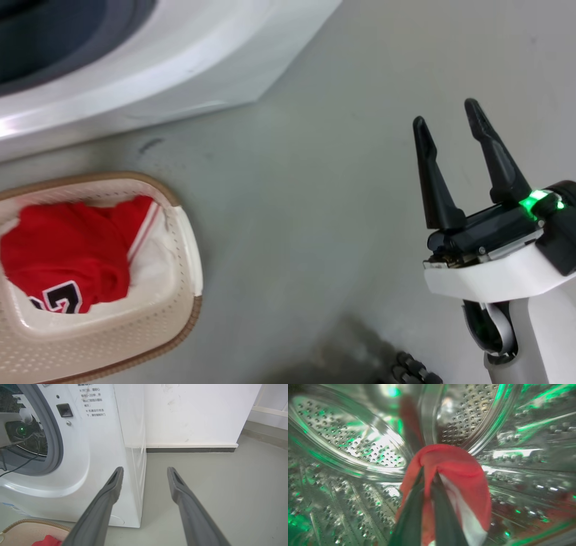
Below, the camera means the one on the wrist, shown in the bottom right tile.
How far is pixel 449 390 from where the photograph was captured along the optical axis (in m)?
0.244

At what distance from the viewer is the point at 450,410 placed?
265 millimetres

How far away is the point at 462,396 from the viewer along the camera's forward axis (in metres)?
0.257
